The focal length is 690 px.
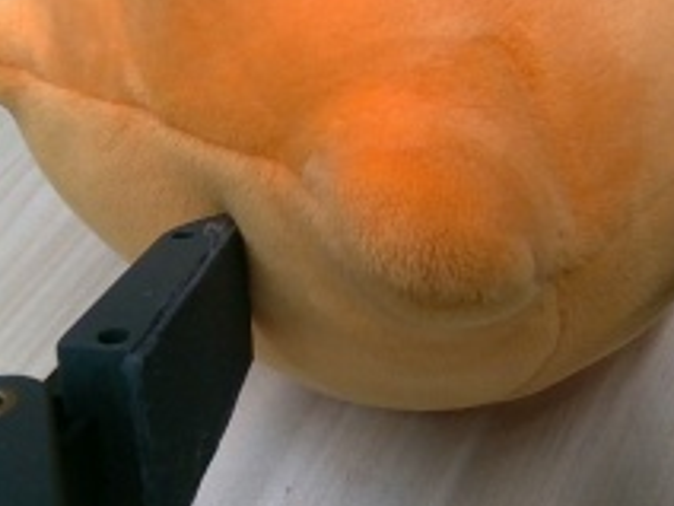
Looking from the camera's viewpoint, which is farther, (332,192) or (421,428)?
(421,428)

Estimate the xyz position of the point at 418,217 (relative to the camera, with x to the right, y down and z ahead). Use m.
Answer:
(0.009, -0.004, 0.073)

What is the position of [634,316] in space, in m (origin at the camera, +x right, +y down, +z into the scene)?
(0.040, 0.009, 0.090)

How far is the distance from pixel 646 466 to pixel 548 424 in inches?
0.75

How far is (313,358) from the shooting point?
0.100 m

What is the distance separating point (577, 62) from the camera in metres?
0.074

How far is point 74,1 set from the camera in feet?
0.308

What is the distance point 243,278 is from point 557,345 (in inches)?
1.69

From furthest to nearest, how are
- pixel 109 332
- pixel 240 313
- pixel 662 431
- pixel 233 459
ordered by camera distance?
pixel 233 459, pixel 662 431, pixel 240 313, pixel 109 332

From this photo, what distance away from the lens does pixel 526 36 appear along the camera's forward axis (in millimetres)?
76

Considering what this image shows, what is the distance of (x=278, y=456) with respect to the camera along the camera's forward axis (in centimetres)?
14.7

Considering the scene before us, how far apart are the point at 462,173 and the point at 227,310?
0.035 meters

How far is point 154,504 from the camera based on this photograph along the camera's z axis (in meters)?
0.070

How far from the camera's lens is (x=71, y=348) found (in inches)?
2.67

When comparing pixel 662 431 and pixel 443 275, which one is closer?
pixel 443 275

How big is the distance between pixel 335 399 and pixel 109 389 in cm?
8.7

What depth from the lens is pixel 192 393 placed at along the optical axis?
0.258ft

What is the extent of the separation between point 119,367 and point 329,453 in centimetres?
8.4

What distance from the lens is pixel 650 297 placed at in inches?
3.46

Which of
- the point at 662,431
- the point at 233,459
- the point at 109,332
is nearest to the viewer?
the point at 109,332

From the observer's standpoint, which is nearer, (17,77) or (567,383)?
(17,77)

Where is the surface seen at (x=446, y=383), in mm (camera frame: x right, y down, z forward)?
(15, 18, 92)
